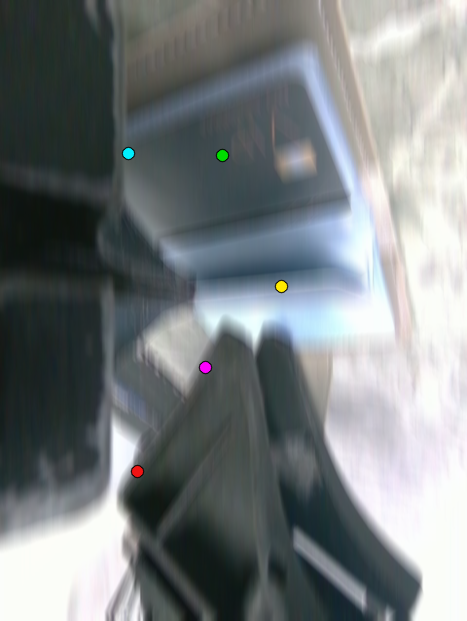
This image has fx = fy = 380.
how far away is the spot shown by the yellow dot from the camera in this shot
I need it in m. It's roughly 0.144 m from the lens.
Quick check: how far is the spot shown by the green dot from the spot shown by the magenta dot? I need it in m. The distance is about 0.077 m.
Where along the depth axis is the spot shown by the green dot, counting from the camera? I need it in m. The depth is 0.113 m.
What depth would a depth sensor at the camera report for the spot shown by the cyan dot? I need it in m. Its depth is about 0.119 m.
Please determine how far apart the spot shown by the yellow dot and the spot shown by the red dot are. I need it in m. They're about 0.090 m apart.
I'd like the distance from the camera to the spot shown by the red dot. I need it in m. The spot shown by the red dot sits about 0.147 m away.
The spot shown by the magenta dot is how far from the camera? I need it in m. That's 0.148 m.
